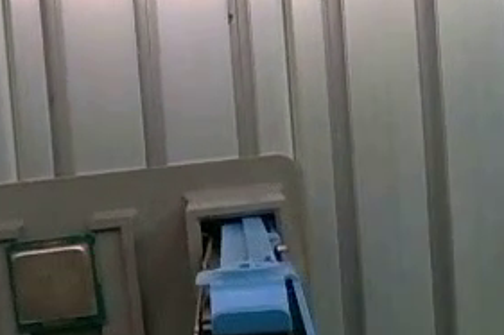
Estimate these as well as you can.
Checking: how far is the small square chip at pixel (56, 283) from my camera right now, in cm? 28.7 cm or so.
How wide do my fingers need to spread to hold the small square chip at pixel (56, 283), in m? 0.036 m, roughly.
